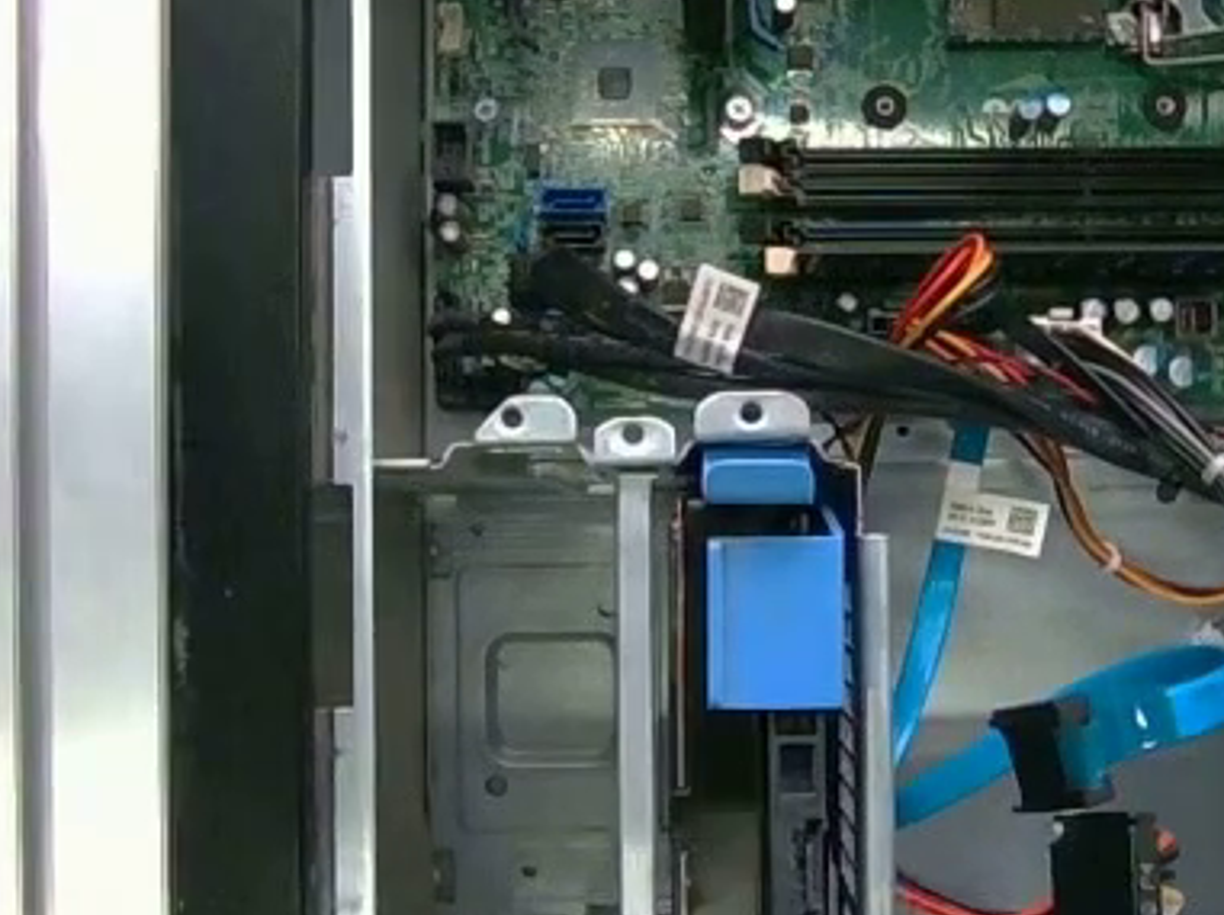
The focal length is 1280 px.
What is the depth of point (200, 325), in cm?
17.7
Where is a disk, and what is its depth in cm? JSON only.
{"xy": [766, 621], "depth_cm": 19.4}
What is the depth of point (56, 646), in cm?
35.1
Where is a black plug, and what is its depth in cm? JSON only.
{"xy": [1100, 884], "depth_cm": 17.5}
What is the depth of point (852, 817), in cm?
20.6
